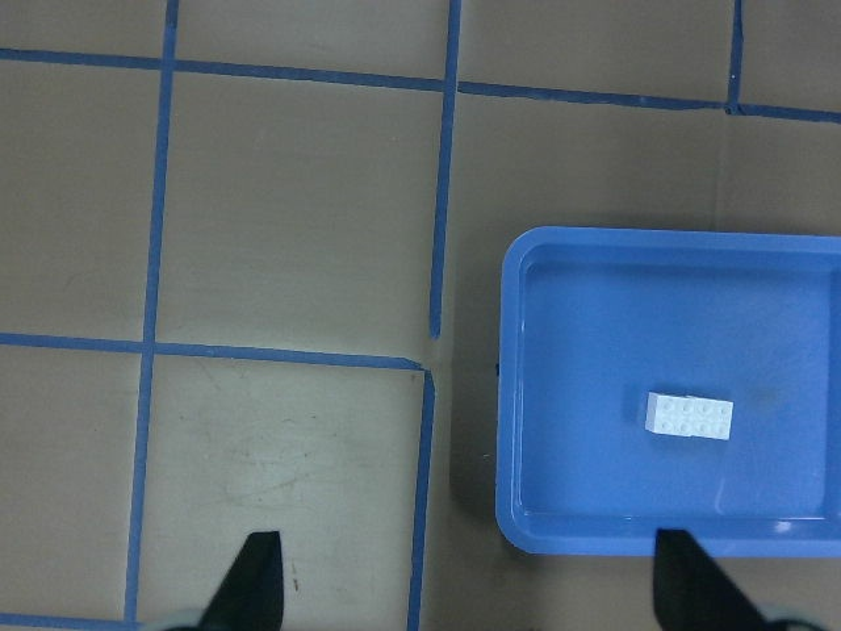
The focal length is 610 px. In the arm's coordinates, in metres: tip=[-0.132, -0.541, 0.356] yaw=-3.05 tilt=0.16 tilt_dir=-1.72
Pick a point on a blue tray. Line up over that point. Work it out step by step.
Blue tray: pixel (618, 316)
Spot straight below the gripper: (427, 401)
Offset right in the picture ≈ 0.167 m
Offset up in the picture ≈ 0.071 m
Picture right, in the arm's axes = (cos(yaw), sin(yaw)) = (cos(-3.05), sin(-3.05)) = (-0.996, -0.091)
Picture up, in the arm's axes = (-sin(yaw), cos(yaw)) = (0.091, -0.996)
Move = offset right * picture right + offset up * picture up = 0.167 * (-0.996, -0.091) + 0.071 * (0.091, -0.996) = (-0.160, -0.086) m
New position = tip + move = (-0.132, -0.541) + (-0.160, -0.086) = (-0.292, -0.627) m
Length of the move = sqrt((-0.160)^2 + (-0.086)^2) = 0.182 m
Lined up already (within 0.02 m)? 0.182 >= 0.02, so no
